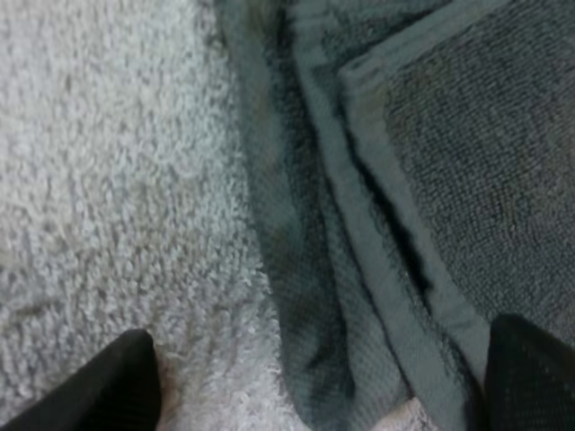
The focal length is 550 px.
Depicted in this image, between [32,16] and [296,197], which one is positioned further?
[296,197]

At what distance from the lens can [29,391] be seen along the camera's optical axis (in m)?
0.101

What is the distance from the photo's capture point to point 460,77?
0.172m

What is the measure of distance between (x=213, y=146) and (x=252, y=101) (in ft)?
0.051

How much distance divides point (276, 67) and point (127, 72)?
39 mm

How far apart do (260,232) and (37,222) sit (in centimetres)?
5.1

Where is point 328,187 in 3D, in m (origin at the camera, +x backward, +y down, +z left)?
(-0.148, -0.010, -0.007)

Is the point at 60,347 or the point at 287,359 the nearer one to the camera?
the point at 60,347

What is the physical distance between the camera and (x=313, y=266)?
145 mm

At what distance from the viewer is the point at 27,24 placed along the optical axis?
0.102 metres

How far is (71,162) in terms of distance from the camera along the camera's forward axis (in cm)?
10.8

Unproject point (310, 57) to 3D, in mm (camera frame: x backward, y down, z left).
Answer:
(-144, -44, -2)

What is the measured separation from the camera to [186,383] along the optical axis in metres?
0.125

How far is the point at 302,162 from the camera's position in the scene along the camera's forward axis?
0.142m

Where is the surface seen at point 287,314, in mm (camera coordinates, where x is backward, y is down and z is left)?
(-141, 23, 4)

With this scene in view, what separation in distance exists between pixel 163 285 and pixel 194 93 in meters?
0.044

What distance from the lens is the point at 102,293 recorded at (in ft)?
0.368

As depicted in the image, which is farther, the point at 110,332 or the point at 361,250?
the point at 361,250

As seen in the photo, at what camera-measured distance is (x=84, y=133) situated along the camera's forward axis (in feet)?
0.358

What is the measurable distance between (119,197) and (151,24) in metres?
0.038
